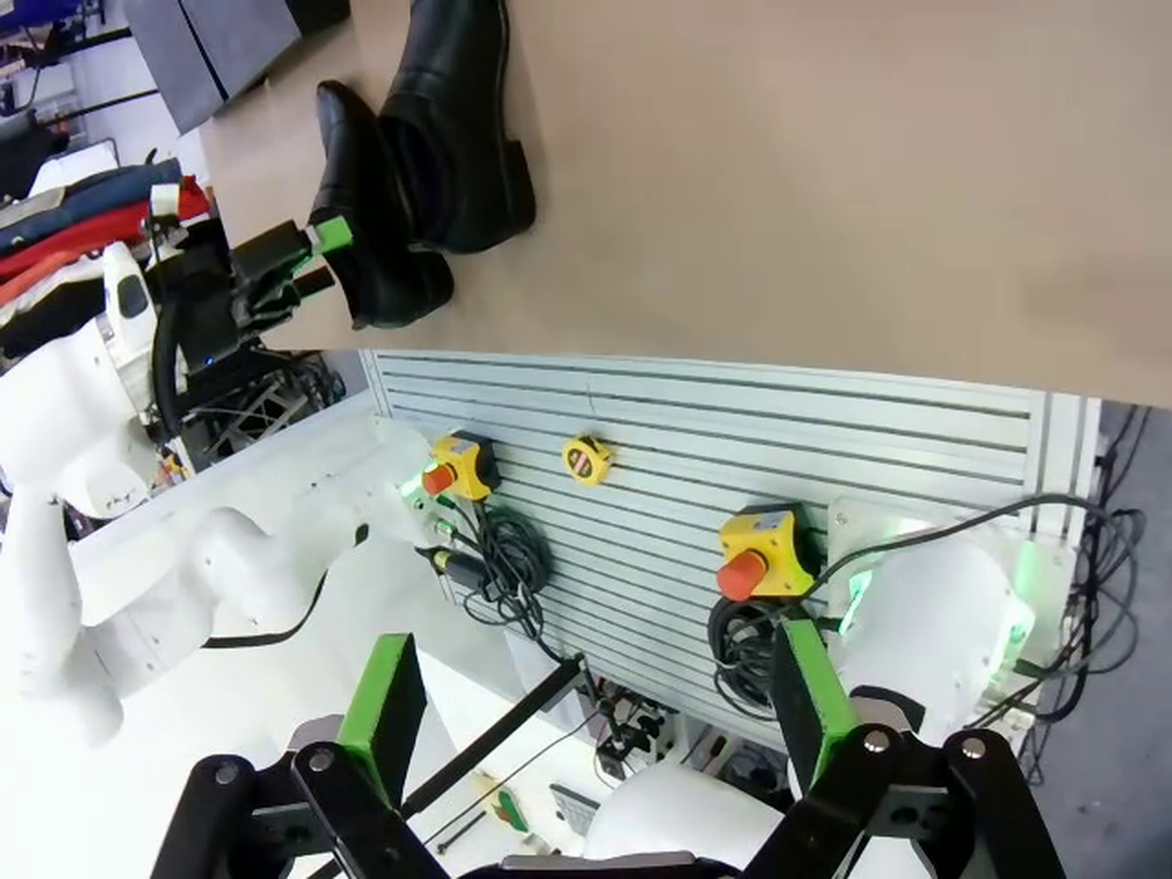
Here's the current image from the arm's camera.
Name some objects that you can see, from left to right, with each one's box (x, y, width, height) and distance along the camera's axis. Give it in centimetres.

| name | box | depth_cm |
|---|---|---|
| red garment | [0, 178, 211, 104] | 138.0 |
| gray box | [125, 0, 225, 134] | 61.0 |
| black leather boot | [309, 82, 145, 248] | 55.9 |
| black leather boot | [379, 0, 156, 253] | 44.1 |
| yellow tape measure | [564, 436, 48, 49] | 79.8 |

